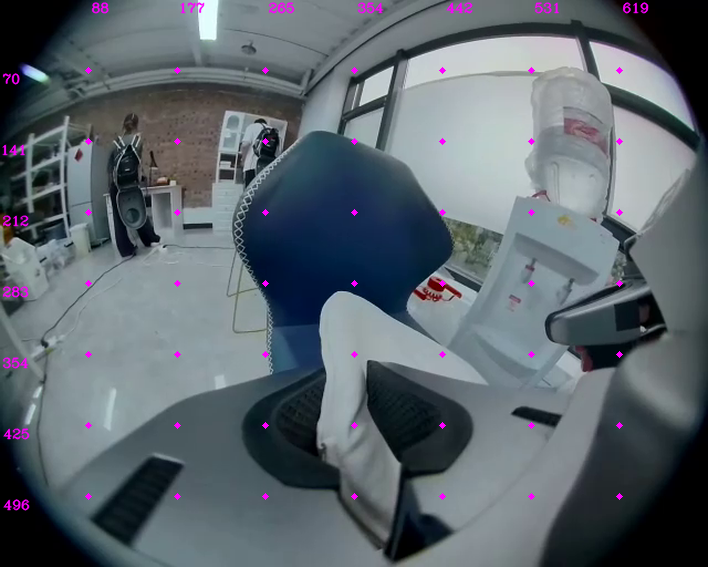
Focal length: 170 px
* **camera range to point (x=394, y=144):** 140.2 cm
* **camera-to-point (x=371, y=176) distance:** 29.8 cm
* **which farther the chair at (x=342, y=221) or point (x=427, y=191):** point (x=427, y=191)
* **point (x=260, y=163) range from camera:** 159.6 cm
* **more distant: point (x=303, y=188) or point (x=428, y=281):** point (x=428, y=281)
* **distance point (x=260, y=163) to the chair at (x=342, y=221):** 211.4 cm
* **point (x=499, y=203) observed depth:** 84.2 cm
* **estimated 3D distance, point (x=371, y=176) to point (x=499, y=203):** 112.0 cm
